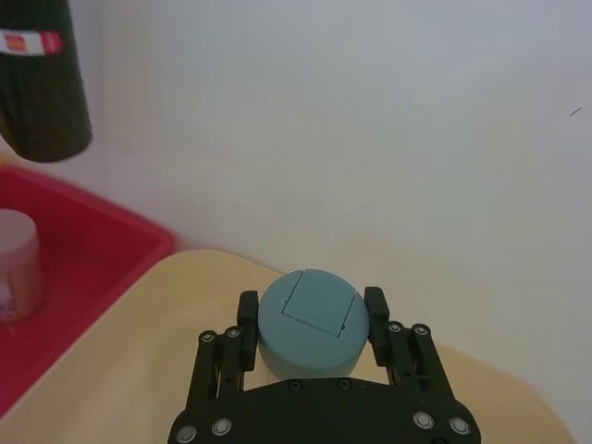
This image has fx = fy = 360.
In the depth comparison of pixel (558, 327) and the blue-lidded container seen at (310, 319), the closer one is the blue-lidded container seen at (310, 319).
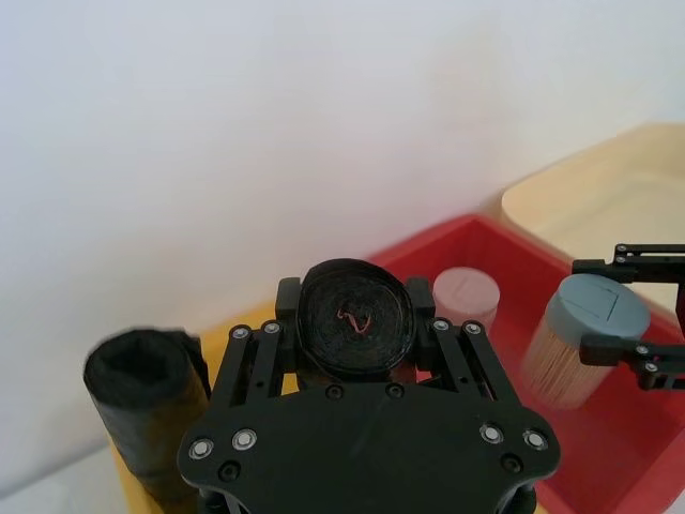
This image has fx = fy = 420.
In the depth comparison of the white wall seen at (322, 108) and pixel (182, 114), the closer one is pixel (182, 114).
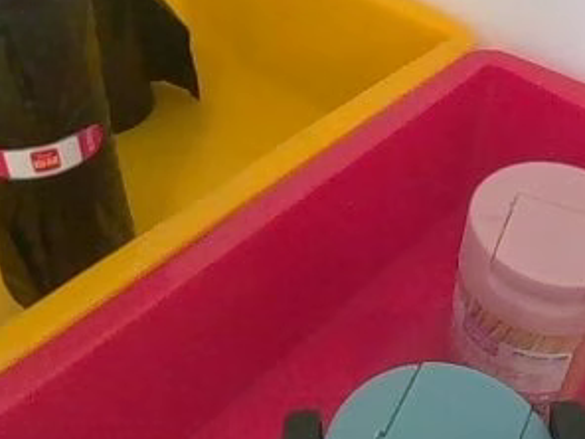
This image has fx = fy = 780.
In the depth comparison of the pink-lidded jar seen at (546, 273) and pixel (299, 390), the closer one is the pink-lidded jar seen at (546, 273).
